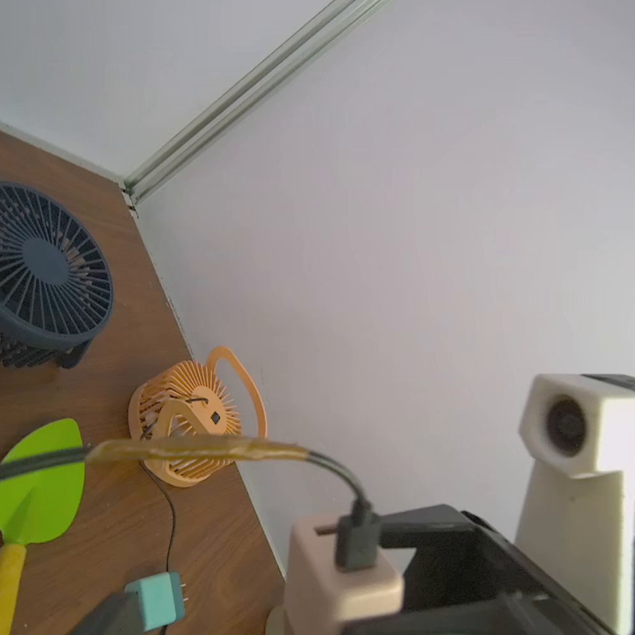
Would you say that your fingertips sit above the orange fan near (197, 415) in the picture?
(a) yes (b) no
b
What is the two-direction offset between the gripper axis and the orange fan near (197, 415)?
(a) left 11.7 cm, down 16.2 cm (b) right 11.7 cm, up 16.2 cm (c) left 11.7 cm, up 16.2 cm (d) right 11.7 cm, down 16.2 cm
a
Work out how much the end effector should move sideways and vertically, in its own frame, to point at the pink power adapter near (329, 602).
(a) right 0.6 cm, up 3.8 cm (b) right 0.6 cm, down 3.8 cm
b
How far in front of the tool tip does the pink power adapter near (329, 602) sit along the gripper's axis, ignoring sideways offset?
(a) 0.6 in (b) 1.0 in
b
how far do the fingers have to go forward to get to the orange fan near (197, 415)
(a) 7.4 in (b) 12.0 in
b
